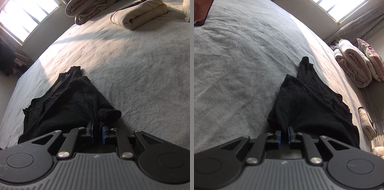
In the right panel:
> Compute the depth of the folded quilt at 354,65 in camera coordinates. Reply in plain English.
That's 994 mm.
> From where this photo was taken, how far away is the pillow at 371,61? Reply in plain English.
Close to 912 mm.
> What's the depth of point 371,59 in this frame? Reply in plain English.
Close to 897 mm.
